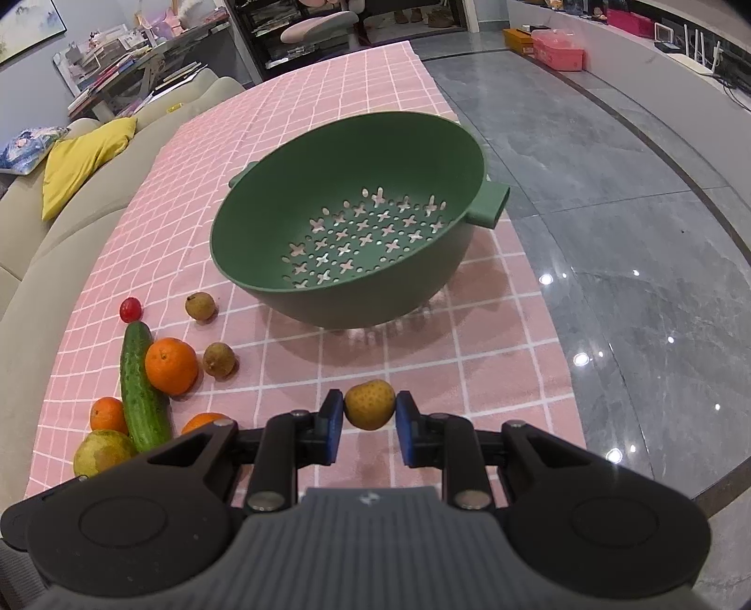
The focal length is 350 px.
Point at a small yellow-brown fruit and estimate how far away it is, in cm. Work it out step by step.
Pixel: (369, 403)
Edge pixels: (370, 381), (370, 430)
Apparent size = 430 - 381 = 49 px
True size ≈ 1.9 cm
Distance = focal length × true size / apparent size = 350 × 1.9 / 49 = 13.6 cm
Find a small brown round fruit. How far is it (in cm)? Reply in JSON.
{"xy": [220, 361], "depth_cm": 24.9}
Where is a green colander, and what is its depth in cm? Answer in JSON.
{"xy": [350, 225], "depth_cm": 31.8}
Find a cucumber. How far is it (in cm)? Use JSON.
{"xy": [144, 405], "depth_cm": 23.1}
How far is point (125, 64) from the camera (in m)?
1.027
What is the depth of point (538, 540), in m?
0.044
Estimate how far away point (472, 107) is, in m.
1.220
